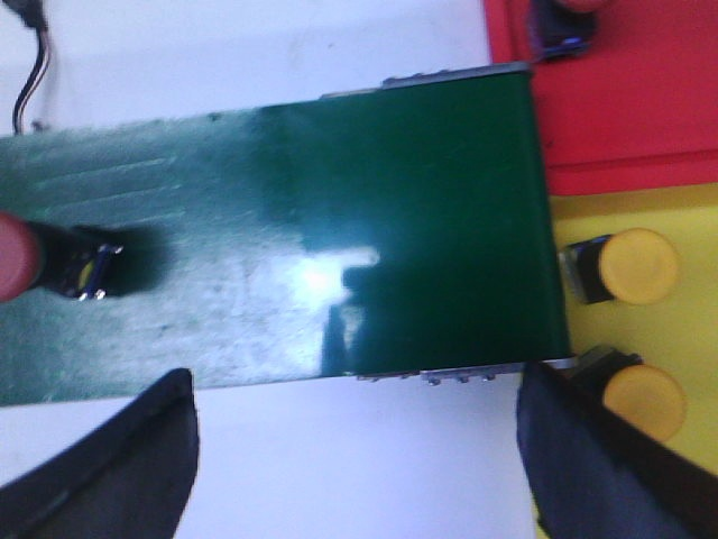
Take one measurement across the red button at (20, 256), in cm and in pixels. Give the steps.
Real span ~ 3.1 cm
Opposite edges: (20, 220), (20, 293)
Apparent span = 293 - 220 = 73 px
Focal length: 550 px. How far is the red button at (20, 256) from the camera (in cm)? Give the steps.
Depth = focal length * real span / apparent span = 550 * 3.1 / 73 = 23.4 cm
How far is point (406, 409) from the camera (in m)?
0.350
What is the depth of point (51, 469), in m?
0.078
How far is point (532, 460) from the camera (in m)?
0.108
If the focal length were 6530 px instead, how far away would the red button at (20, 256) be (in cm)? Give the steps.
Depth = focal length * real span / apparent span = 6530 * 3.1 / 73 = 277.3 cm
